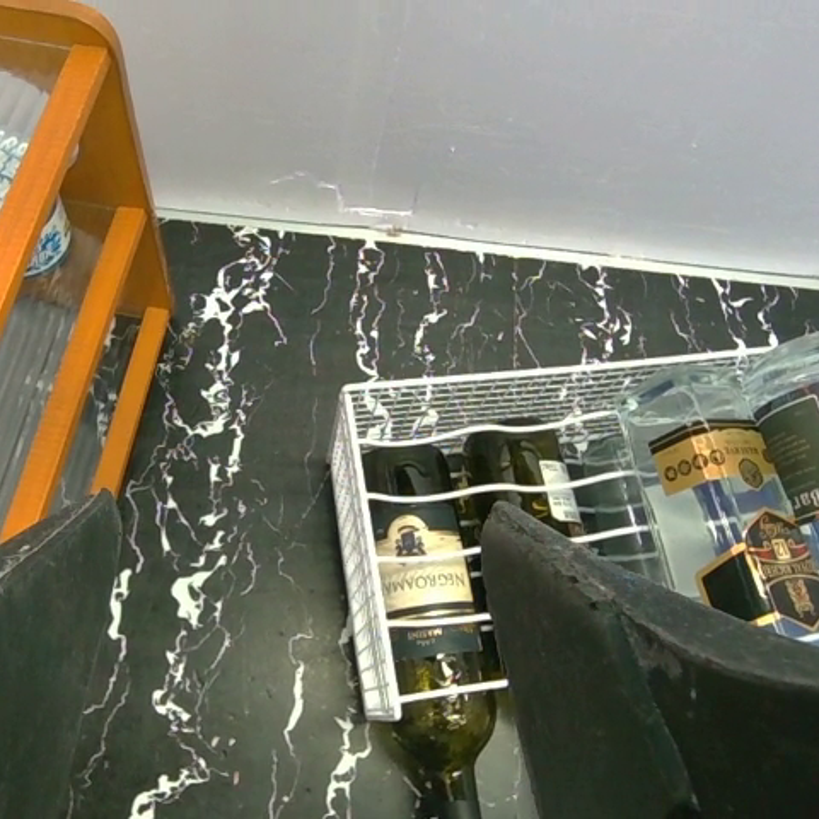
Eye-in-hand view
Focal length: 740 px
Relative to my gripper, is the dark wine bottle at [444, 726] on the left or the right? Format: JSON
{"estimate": "right"}
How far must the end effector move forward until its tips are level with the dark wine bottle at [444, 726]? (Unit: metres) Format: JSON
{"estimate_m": 0.067}
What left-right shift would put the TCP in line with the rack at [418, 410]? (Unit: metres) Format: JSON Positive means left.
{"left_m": -0.079}
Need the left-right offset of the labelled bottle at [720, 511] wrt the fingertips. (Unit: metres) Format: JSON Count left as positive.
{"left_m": -0.243}
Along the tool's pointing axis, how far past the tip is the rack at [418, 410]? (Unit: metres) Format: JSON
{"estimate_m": 0.250}
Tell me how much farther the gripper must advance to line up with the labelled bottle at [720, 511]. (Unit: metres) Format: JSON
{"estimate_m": 0.149}
